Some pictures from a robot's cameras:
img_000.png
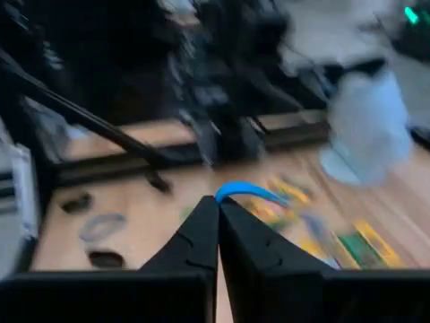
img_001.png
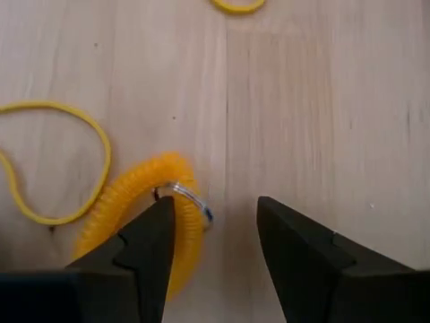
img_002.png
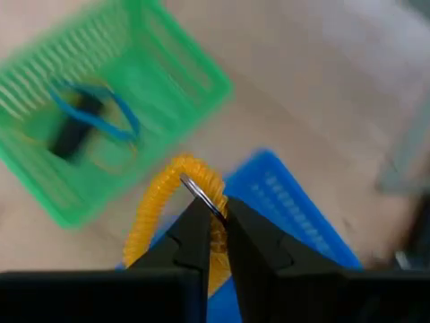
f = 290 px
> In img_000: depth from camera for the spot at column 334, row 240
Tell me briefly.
Estimated at 42.4 cm.
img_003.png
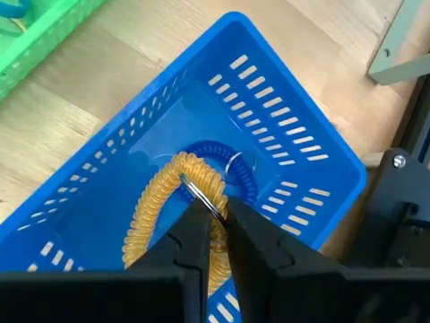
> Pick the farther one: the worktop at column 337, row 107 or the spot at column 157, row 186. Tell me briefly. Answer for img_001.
That would be the worktop at column 337, row 107.
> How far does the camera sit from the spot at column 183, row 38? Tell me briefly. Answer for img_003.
Roughly 18.5 cm from the viewpoint.
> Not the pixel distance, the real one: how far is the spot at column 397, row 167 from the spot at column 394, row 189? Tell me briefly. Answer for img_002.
I'd say 2.6 cm.
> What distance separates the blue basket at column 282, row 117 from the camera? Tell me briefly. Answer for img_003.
Depth: 16.5 cm.
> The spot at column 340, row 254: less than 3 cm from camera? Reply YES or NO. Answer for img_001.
NO
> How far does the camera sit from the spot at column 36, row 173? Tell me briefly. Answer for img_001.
Around 10.4 cm.
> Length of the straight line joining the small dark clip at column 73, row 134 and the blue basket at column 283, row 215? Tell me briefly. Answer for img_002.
approx 18.2 cm
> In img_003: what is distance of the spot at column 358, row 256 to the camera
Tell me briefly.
Roughly 20.7 cm.
